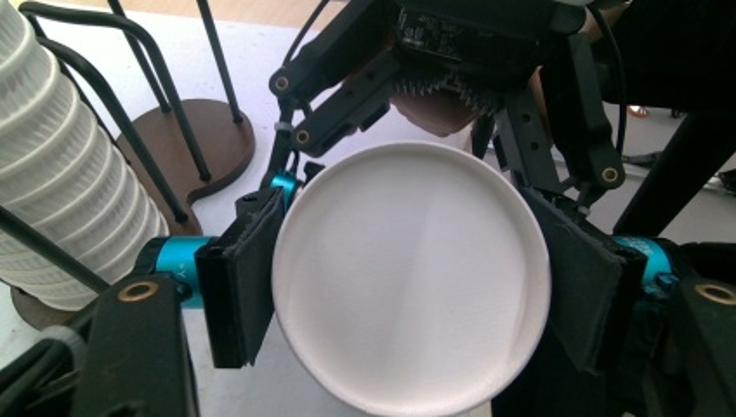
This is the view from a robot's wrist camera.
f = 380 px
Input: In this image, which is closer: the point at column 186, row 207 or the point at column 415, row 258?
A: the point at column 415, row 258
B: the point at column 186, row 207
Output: A: the point at column 415, row 258
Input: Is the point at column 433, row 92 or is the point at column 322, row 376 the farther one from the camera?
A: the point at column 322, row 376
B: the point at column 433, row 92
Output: B: the point at column 433, row 92
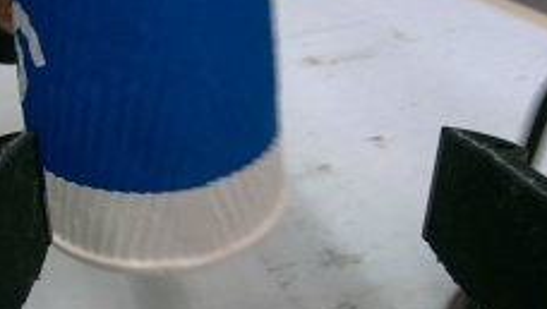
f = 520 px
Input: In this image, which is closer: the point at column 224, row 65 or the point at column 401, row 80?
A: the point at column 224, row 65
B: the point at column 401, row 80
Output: A: the point at column 224, row 65
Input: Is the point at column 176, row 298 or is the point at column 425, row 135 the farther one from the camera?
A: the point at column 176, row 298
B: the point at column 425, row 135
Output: B: the point at column 425, row 135
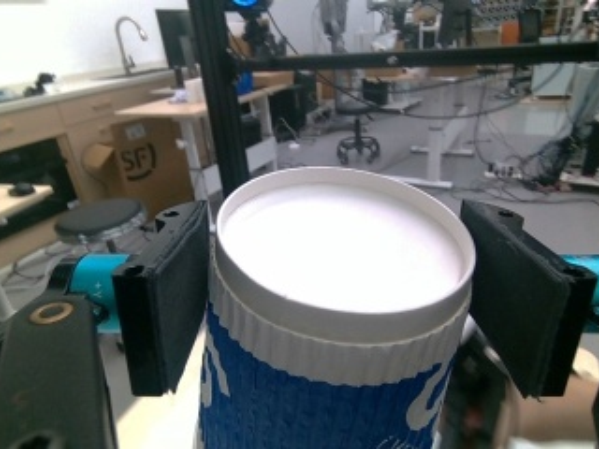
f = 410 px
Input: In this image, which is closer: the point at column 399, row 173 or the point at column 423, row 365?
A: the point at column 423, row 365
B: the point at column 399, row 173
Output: A: the point at column 423, row 365
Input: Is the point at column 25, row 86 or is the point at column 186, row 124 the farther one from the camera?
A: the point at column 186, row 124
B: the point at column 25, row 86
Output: B: the point at column 25, row 86
